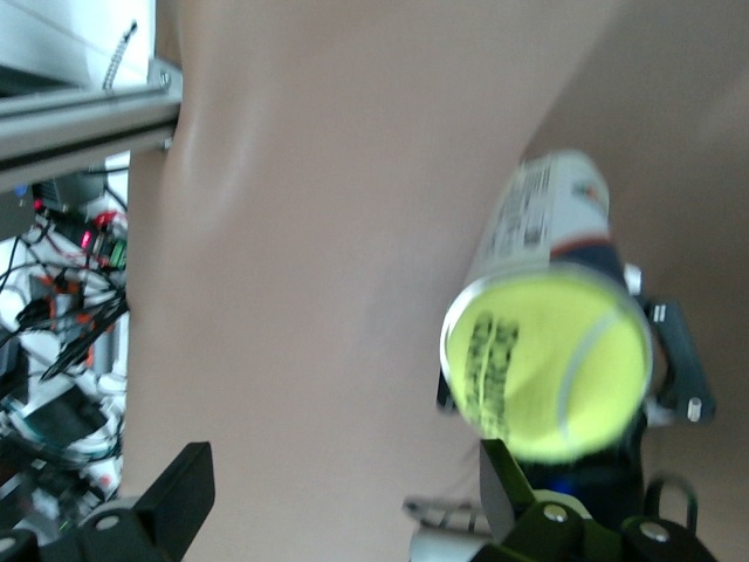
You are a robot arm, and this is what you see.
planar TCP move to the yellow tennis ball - right by 6.8 cm, up by 3.6 cm
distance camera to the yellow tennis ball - 15.2 cm
